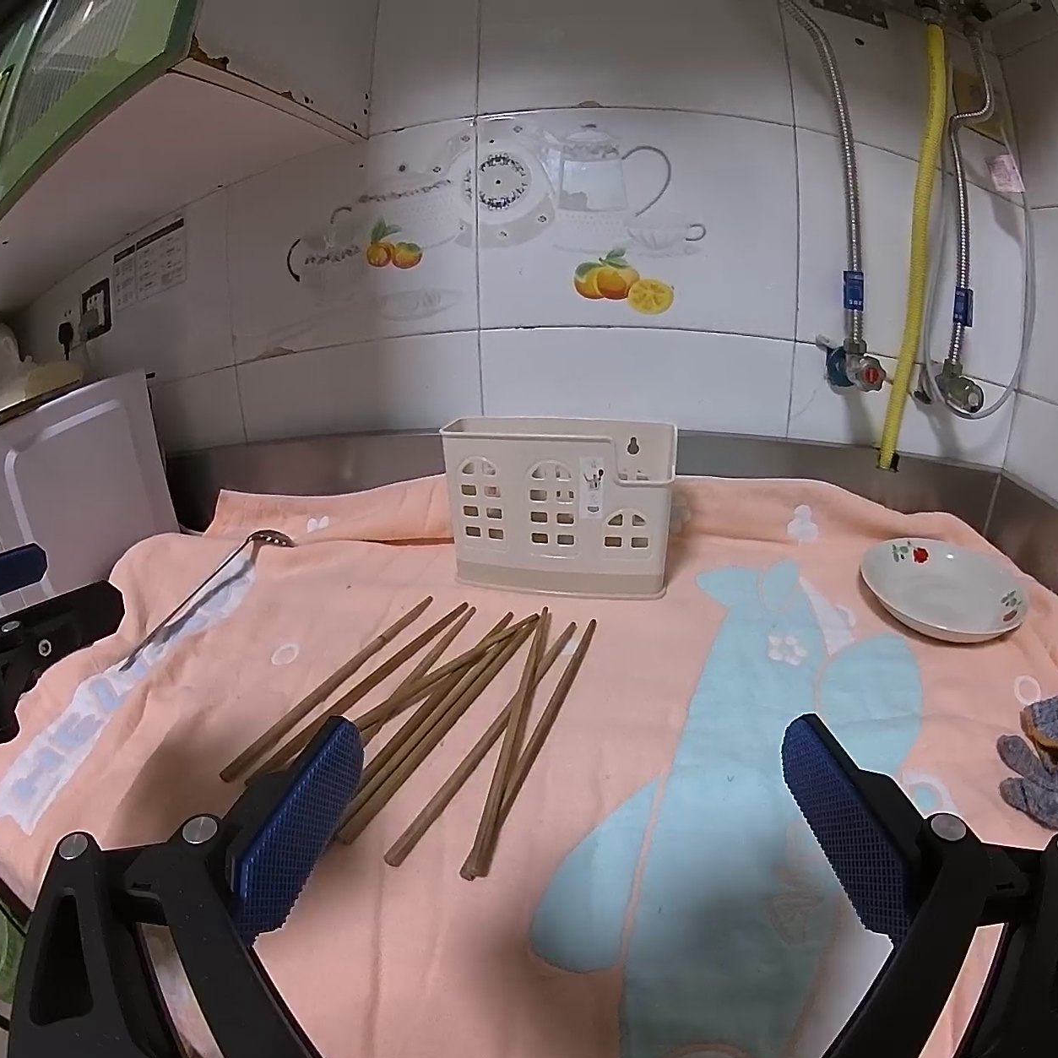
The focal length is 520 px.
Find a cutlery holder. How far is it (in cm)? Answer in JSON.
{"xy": [560, 511], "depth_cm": 42.3}
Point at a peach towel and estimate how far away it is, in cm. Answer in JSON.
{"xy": [653, 844], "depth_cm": 24.0}
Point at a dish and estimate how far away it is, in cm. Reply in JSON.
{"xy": [946, 591], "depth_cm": 42.4}
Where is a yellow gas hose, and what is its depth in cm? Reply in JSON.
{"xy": [916, 252], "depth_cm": 35.6}
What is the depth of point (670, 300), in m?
0.464
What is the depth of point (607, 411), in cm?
52.7
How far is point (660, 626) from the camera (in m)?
0.418
